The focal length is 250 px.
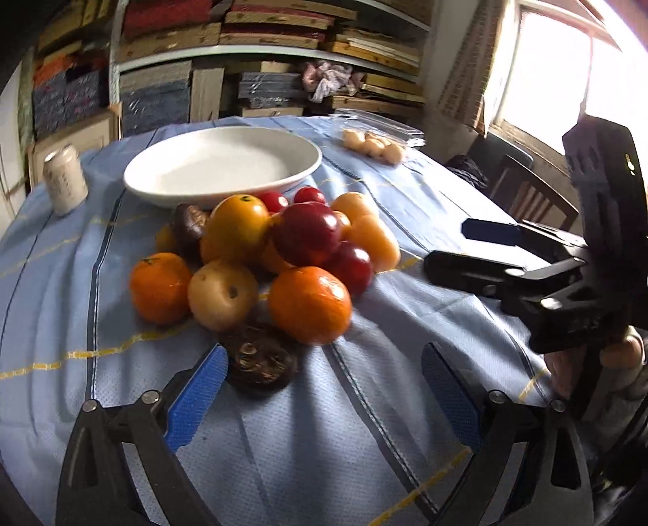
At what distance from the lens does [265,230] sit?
131 millimetres

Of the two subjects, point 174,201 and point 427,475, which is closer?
point 427,475

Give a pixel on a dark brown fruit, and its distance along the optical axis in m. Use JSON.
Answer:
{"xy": [259, 362], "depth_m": 0.112}

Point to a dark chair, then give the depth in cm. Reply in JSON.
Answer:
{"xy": [527, 190], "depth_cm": 61.9}

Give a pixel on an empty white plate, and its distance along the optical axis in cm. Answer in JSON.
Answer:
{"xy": [223, 166], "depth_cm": 29.6}

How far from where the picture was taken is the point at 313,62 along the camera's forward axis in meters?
1.06

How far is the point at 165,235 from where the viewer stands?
0.16 meters

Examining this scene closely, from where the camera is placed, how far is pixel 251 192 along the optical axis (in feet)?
0.67

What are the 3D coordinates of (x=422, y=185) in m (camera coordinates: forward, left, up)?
(0.375, -0.162, 0.149)

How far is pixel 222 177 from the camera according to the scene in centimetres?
27.0

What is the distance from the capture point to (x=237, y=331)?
0.12 meters

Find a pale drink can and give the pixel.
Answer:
(65, 180)

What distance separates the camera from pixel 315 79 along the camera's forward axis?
3.505 feet

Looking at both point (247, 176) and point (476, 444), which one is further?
point (247, 176)

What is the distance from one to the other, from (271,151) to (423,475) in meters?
0.41

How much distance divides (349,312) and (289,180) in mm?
153

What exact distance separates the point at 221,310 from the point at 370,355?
0.09 m

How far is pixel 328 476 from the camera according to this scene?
3.62 inches

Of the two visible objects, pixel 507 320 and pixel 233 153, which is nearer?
pixel 507 320

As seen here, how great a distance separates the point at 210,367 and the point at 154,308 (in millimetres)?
58

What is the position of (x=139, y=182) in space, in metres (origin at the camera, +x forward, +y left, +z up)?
(0.215, 0.216, 0.108)
